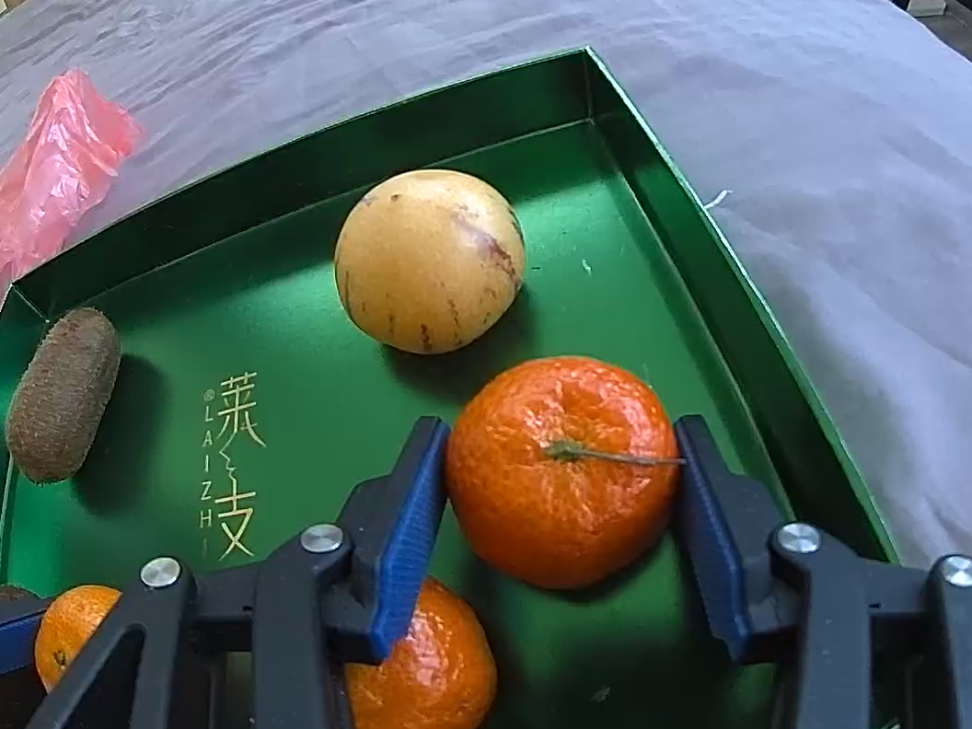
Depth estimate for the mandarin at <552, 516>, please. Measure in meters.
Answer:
It's 0.095 m away.
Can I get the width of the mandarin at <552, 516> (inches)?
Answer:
About 1.8 in, judging by the image.
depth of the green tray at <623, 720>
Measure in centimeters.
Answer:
9.2 cm or so.
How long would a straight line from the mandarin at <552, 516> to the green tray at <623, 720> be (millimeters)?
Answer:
They're about 52 mm apart.
